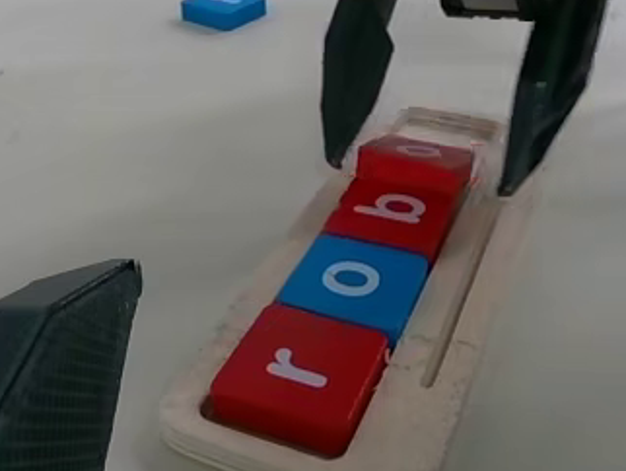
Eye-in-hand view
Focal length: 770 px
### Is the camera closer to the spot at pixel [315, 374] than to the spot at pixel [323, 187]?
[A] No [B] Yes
[B] Yes

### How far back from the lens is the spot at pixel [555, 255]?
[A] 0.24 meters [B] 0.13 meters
[A] 0.24 meters

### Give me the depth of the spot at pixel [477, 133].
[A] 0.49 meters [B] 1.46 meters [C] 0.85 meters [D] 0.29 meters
[D] 0.29 meters

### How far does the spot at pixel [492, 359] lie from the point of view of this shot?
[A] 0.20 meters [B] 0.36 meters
[A] 0.20 meters

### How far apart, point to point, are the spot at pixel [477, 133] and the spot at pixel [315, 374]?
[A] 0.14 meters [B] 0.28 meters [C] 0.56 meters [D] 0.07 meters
[A] 0.14 meters

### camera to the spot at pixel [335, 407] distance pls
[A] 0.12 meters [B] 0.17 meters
[B] 0.17 meters

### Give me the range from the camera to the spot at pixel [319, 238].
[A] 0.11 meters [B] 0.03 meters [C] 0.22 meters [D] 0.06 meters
[C] 0.22 meters

